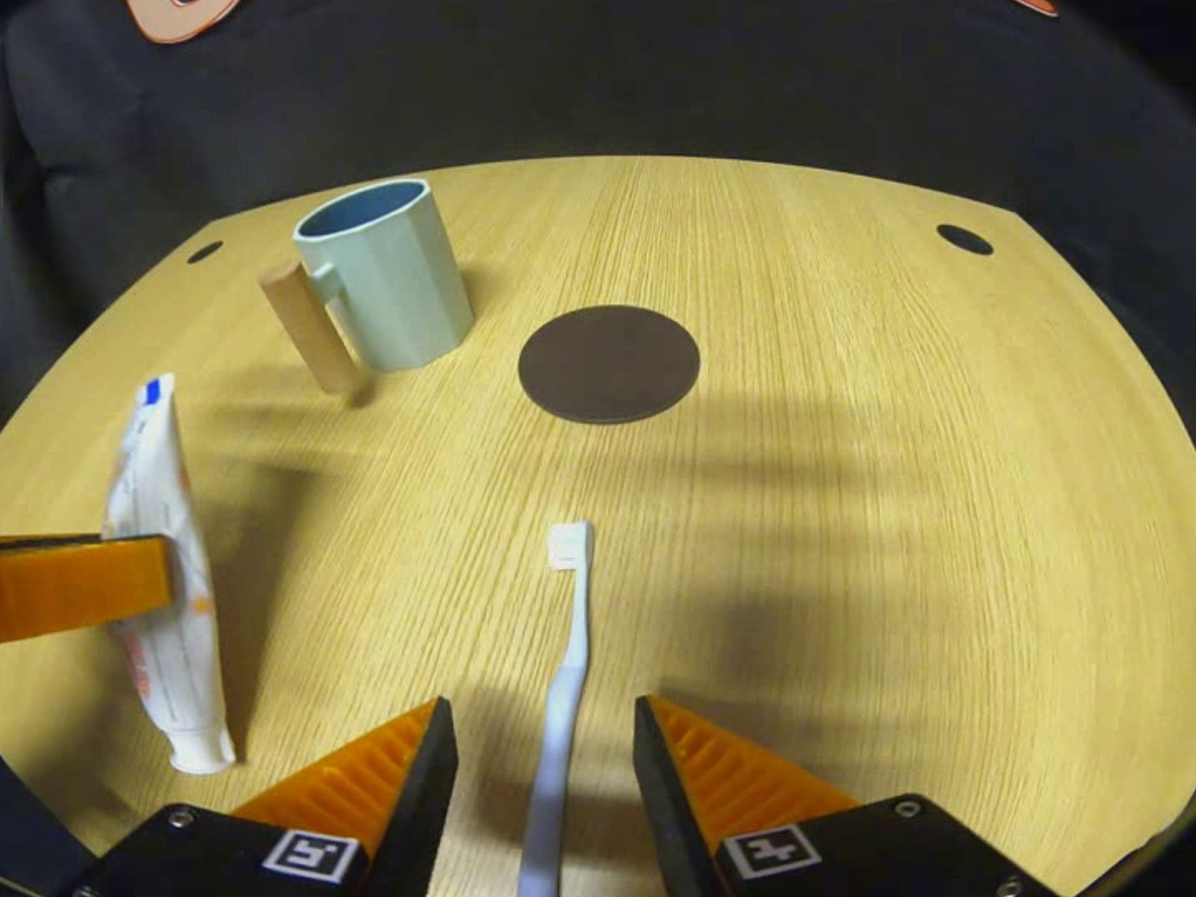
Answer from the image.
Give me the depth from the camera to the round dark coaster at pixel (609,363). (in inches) about 9.7 in
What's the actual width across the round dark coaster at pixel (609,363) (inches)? about 3.5 in
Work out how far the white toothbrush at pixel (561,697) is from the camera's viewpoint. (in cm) about 15.8 cm
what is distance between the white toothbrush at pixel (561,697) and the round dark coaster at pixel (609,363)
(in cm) about 17.1 cm
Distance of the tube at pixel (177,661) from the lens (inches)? about 5.8 in
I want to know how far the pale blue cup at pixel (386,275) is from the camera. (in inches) about 8.9 in
